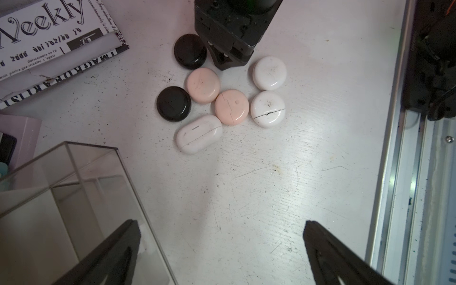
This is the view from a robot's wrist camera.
1. would 300 mm of forward travel leave the gripper short of the newspaper at (49, 36)
(Y/N)
N
2. I'm aiming for the newspaper at (49, 36): left or right from here?
left
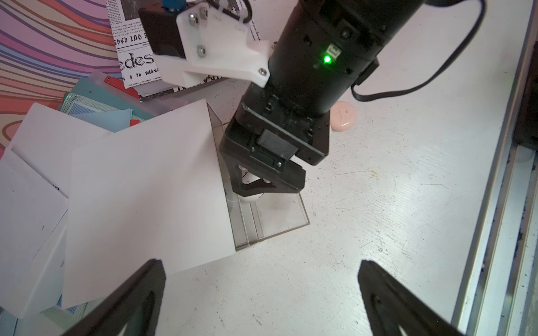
3. would 200 mm of forward travel leave the gripper short of the white-topped drawer box at (146, 180)
(Y/N)
N
4. I'm aiming for the white-topped drawer box at (146, 180): left or right from here?
left
